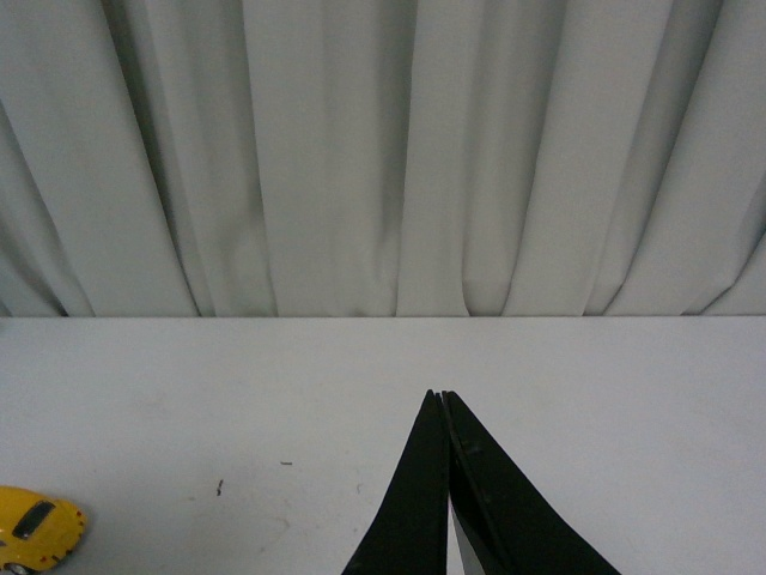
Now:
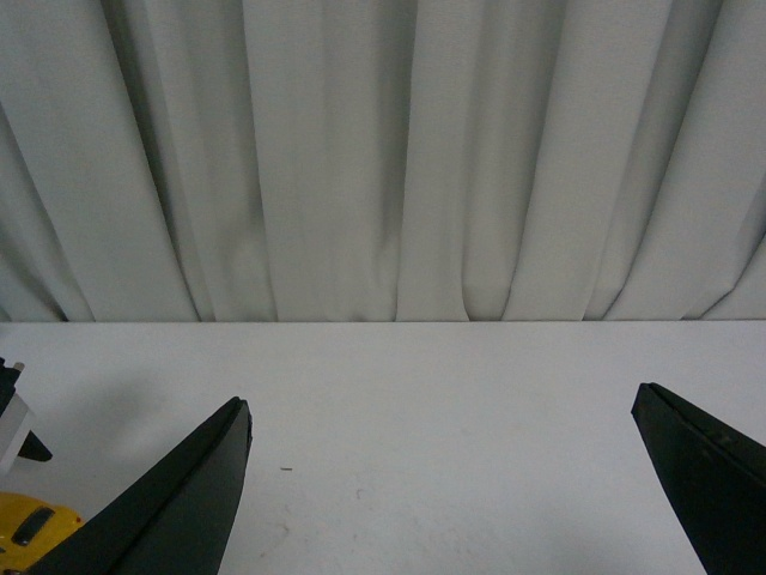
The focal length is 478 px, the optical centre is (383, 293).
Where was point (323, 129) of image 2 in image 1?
[323, 124]
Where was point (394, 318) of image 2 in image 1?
[394, 313]
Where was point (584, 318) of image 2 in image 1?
[584, 313]
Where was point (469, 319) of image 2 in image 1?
[470, 314]
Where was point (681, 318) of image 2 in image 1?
[681, 313]
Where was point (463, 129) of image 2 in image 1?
[464, 124]
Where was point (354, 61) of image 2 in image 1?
[355, 55]
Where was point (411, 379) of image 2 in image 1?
[411, 374]
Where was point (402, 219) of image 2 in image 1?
[402, 214]
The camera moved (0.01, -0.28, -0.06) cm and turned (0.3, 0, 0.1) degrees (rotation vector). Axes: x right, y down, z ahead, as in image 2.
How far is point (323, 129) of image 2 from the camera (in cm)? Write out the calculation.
In image 1: (323, 124)
Lens distortion: small
Without the rotation = (323, 124) rotated by (-0.3, 0, -0.1) degrees = (323, 127)
Disparity in y = 127 − 129 = -2 px, too small to triangulate
Depth by eye ≈ 43.0 cm
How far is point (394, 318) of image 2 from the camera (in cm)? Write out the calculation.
In image 1: (394, 313)
Lens distortion: small
Without the rotation = (394, 313) rotated by (-0.3, 0, -0.1) degrees = (394, 315)
Disparity in y = 315 − 318 = -3 px, too small to triangulate
Depth by eye ≈ 58.8 cm
